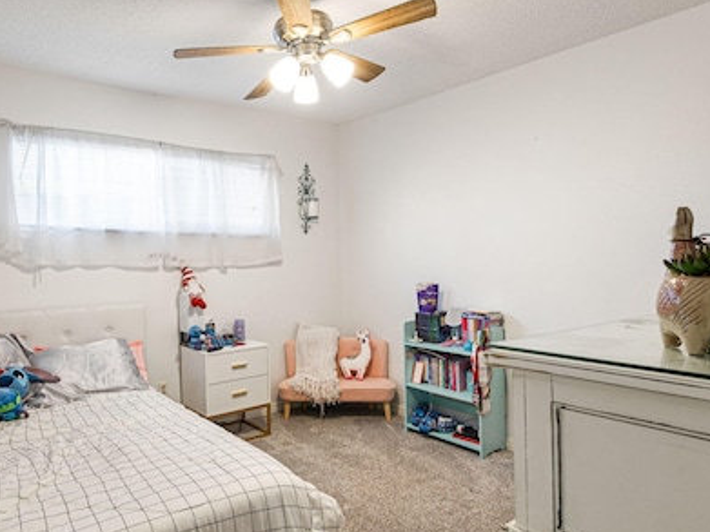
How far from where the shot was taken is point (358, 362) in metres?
4.09

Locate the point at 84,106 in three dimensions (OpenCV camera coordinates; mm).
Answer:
(-1813, -1068, 3194)

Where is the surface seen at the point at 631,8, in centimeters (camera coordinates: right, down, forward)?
(134, -126, 259)

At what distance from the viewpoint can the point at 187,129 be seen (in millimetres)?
3678

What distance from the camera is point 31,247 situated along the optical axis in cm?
298

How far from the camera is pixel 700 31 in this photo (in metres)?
2.59

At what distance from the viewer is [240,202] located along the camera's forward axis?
395 centimetres

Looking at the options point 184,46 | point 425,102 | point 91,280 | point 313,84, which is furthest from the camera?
point 425,102

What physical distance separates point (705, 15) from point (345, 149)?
2.65 m

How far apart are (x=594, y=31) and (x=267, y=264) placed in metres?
2.70

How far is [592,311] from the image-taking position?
9.92 ft

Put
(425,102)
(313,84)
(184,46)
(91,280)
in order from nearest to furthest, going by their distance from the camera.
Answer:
1. (313,84)
2. (184,46)
3. (91,280)
4. (425,102)

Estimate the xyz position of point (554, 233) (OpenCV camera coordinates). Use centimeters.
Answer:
(120, -20, 318)

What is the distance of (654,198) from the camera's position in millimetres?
2783

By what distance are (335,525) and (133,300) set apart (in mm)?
2269

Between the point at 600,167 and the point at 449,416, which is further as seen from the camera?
the point at 449,416

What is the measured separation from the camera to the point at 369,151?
4.32m

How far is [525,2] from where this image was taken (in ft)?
8.05

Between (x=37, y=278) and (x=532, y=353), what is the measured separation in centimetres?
314

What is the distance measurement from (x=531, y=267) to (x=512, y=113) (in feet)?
3.28

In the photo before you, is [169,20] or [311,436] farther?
[311,436]

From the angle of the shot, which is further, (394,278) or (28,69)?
(394,278)

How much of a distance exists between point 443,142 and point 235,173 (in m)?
1.62
